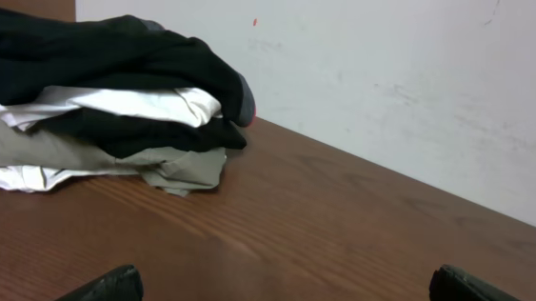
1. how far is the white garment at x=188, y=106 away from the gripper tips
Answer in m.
0.290 m
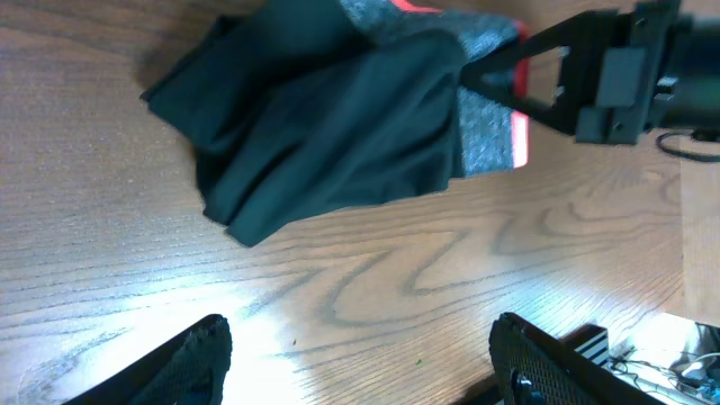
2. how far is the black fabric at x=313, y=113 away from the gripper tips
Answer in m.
0.174 m
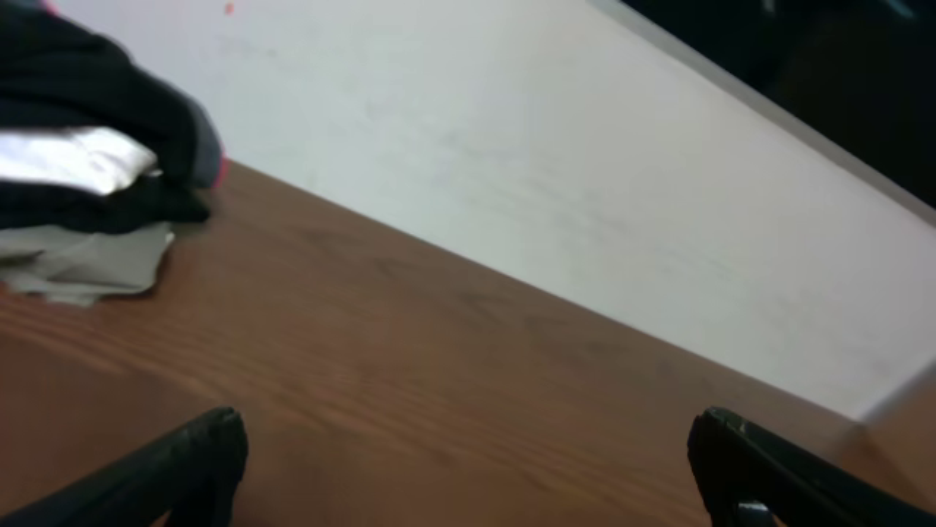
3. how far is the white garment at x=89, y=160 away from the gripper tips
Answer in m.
0.345 m
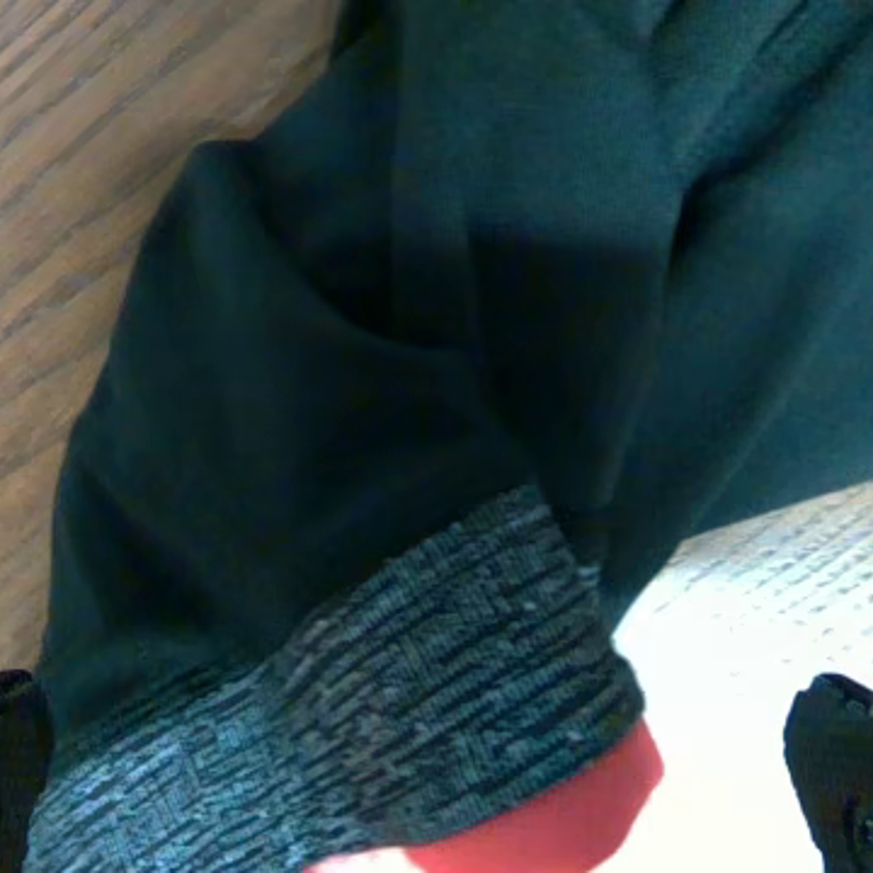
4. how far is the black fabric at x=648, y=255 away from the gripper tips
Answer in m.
0.090 m
